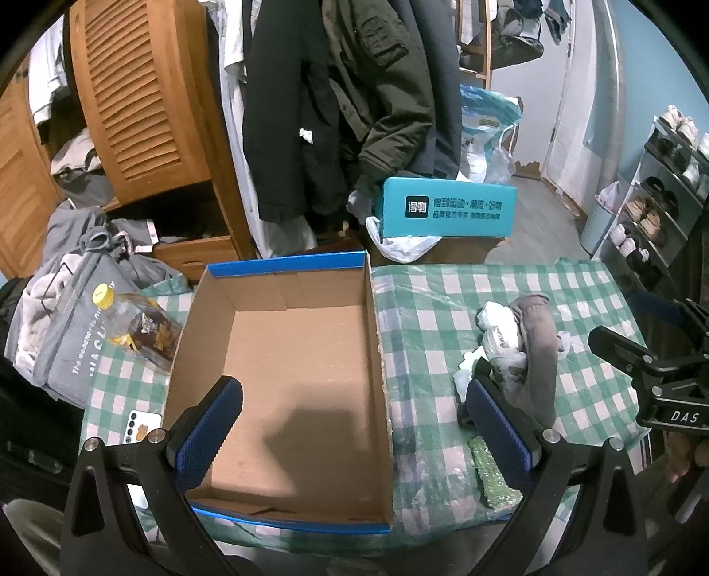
Prompt: Give a pixel on a cardboard box, and its distance along the optical axis in inches.
Response: 288,377, 14.0 in

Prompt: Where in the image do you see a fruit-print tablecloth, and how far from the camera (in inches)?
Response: Fruit-print tablecloth not found.

Prompt: Quick check: how far is the checked tablecloth at 426,310 from pixel 266,292 in inches? Number only.
Response: 9.5

Prompt: Locate a bottle and estimate the distance from the camera (inches).
Response: 138,328, 10.2 in

Prompt: Work out how far the phone is from the camera's viewpoint. Report lengths in inches. Number only.
Response: 11.4

